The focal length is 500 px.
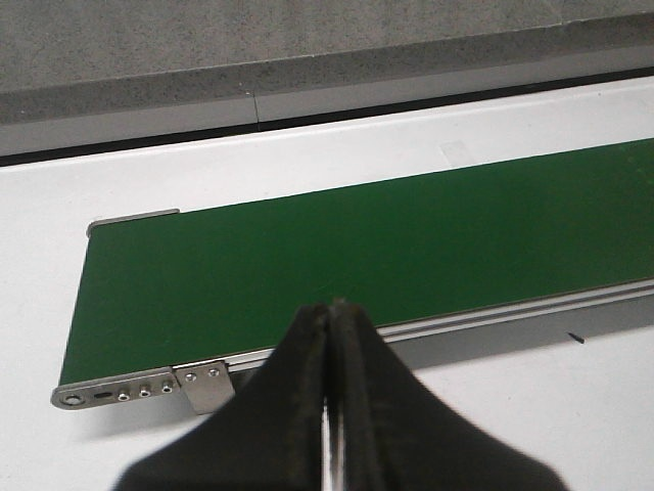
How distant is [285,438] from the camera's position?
0.07 m

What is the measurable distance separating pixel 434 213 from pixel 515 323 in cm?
11.6

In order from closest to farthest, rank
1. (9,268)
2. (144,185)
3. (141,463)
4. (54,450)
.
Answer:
(141,463) → (54,450) → (9,268) → (144,185)

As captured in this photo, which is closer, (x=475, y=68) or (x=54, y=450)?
(x=54, y=450)

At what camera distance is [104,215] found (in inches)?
21.38

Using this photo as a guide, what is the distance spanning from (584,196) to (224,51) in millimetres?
411

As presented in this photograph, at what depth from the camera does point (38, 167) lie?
0.60m

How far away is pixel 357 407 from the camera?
79 mm

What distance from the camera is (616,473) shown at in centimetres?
34.3

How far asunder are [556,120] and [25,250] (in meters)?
0.62

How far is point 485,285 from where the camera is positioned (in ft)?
1.22

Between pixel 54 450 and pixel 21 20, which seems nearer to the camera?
pixel 54 450

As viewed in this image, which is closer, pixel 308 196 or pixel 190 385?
pixel 190 385

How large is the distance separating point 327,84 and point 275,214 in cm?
23.2

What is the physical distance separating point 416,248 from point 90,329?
251 mm

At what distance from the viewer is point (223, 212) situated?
442mm

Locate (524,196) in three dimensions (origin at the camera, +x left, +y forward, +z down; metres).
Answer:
(-0.170, 0.434, -0.022)

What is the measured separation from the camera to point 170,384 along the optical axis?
34.2 cm

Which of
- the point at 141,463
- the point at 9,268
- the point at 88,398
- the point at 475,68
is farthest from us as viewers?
the point at 475,68

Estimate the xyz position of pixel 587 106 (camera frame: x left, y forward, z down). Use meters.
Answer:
(-0.328, 0.639, -0.146)

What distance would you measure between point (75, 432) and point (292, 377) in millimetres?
375

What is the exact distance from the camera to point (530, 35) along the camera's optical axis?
1.938 feet

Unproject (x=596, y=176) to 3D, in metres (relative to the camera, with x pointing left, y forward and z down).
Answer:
(-0.237, 0.446, -0.041)
